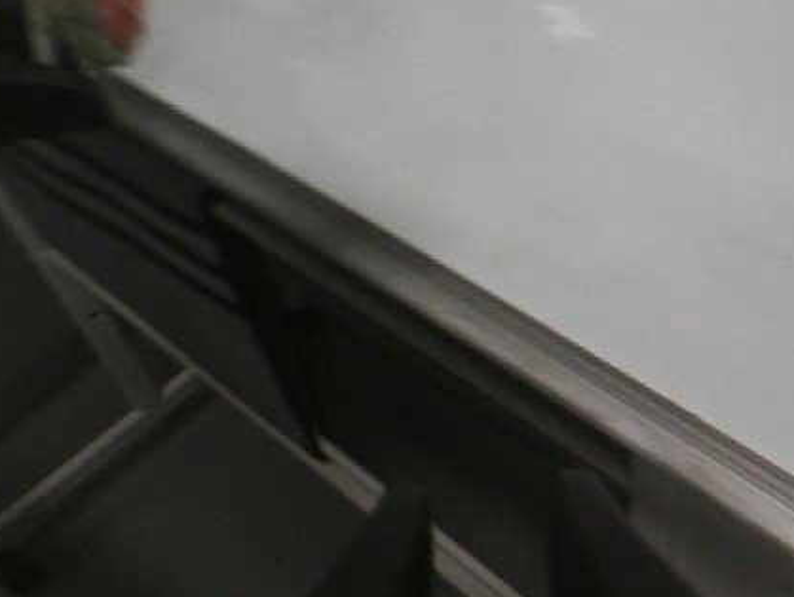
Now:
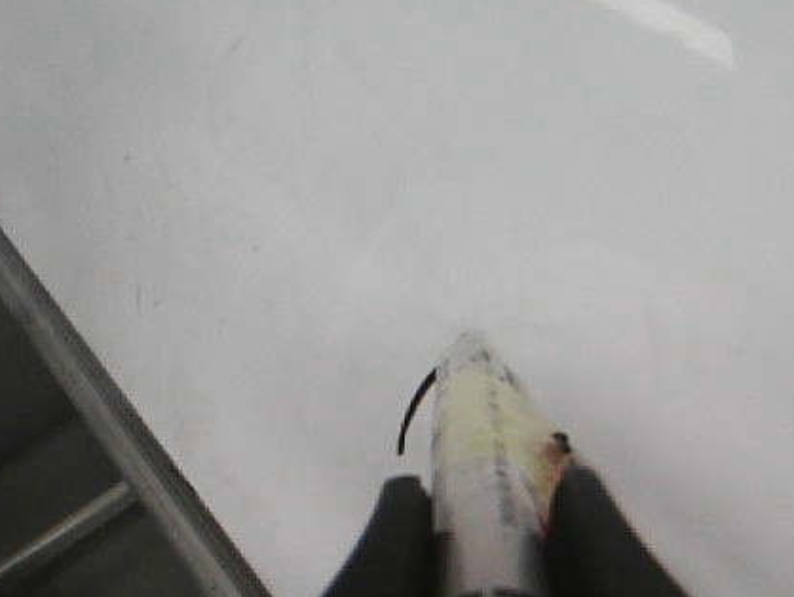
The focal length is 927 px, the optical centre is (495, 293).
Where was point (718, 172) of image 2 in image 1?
out of view
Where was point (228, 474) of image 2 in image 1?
[212, 70]
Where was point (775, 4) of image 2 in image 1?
out of view
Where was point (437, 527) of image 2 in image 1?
on the gripper
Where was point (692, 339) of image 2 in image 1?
out of view
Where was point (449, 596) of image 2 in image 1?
on the gripper
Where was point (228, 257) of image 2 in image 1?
out of view
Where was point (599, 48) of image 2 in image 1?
out of view
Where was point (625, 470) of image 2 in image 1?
out of view
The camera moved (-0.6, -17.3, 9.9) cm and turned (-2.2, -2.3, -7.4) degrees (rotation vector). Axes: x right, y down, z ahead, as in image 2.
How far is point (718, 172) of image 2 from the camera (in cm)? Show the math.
Match in image 1: out of view, so can't triangulate
Depth ≈ 18.0 cm
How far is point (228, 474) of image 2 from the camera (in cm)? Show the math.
Match in image 1: (212, 70)
Lens distortion: small
Without the rotation = (212, 70) rotated by (2.2, 2.3, 7.4) degrees = (283, 2)
Shift in y = 2 − 474 = -472 px
Pixels from centre = 2 − 293 = -291 px
Depth = (focal length × move down − pixels from centre × move ahead) / shift = (927 × (-17.3) − (-291) × 9.9) / (-472) = (-16037.1 − (-2880.9)) / (-472) = -13156.2 / (-472) = 27.9 cm
